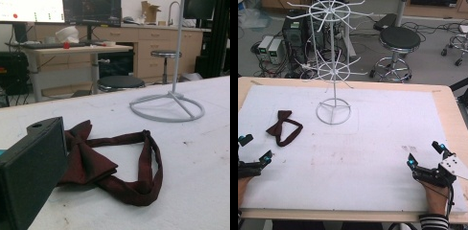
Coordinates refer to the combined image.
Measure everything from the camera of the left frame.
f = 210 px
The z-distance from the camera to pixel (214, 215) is 15.5 cm.
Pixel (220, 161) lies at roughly 22.1 cm from the camera.
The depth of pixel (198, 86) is 52.7 cm.
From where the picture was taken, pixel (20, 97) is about 261.4 cm away.
